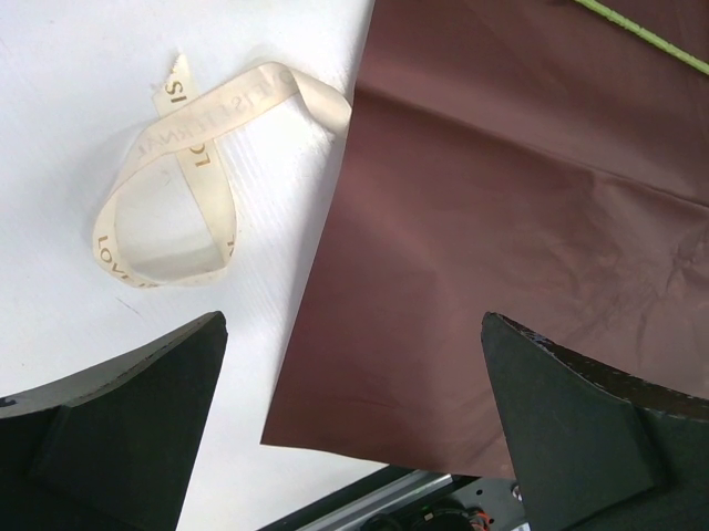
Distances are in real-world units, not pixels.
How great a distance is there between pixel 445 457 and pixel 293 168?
0.27 metres

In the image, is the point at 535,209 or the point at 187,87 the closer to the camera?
the point at 187,87

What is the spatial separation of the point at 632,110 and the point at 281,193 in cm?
26.5

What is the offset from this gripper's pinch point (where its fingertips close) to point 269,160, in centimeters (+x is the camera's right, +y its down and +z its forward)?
(-5.4, -8.7, 12.3)

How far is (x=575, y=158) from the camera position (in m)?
0.32

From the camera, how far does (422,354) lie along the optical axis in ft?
1.11

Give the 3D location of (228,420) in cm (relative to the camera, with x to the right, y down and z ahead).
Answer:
(-9.5, 10.9, 31.8)

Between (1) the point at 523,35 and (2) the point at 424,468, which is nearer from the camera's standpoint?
(1) the point at 523,35

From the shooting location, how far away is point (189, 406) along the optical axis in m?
0.12

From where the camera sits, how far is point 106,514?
8.1cm

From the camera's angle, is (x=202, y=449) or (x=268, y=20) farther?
(x=202, y=449)

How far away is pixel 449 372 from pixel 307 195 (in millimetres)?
181

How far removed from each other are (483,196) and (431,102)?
0.08 m

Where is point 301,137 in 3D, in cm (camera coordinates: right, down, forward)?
(-3.5, -8.5, 27.3)

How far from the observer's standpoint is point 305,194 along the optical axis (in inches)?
11.16

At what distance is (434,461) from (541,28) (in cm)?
34.2

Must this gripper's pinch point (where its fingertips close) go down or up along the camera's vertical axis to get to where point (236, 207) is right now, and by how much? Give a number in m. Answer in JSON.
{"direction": "up", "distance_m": 0.059}

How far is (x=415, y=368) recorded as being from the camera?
0.34 m

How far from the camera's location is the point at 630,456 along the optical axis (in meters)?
0.07

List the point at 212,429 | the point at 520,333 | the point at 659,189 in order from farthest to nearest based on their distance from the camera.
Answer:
1. the point at 659,189
2. the point at 212,429
3. the point at 520,333

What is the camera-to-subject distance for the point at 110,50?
236 mm

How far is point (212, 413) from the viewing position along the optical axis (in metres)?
0.31

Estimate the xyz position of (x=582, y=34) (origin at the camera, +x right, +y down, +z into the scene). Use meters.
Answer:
(0.153, -0.163, 0.293)

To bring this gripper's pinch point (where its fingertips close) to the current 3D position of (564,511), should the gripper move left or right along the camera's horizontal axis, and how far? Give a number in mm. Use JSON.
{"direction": "right", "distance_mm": 46}

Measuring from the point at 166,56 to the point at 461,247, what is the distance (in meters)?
0.23

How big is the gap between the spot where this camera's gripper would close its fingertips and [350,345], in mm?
176

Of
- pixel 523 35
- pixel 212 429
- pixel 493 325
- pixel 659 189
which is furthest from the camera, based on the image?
pixel 659 189
